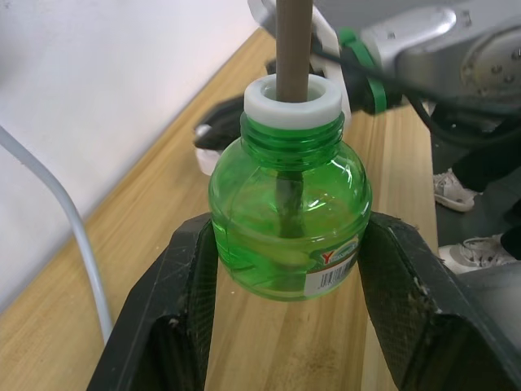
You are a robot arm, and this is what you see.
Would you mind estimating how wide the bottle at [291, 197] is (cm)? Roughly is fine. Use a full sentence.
To grasp the bottle at [291, 197], the gripper must open about 4 centimetres.
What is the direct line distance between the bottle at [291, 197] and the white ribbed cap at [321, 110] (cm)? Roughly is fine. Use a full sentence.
Between the bottle at [291, 197] and the white ribbed cap at [321, 110], the distance is 2 centimetres.
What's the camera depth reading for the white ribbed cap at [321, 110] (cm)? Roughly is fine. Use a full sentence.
Looking through the camera, the white ribbed cap at [321, 110] is about 6 centimetres away.
